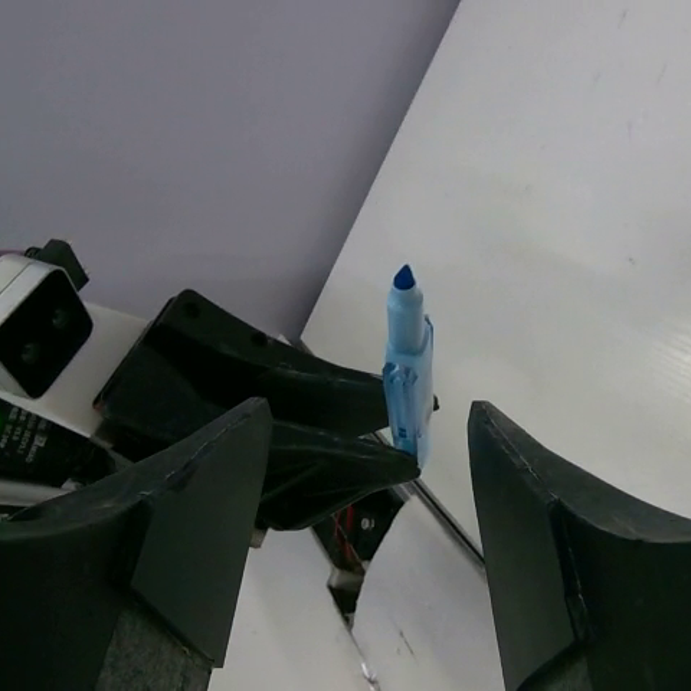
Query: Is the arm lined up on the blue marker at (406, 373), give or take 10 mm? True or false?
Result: false
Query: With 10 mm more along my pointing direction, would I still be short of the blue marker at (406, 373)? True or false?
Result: true
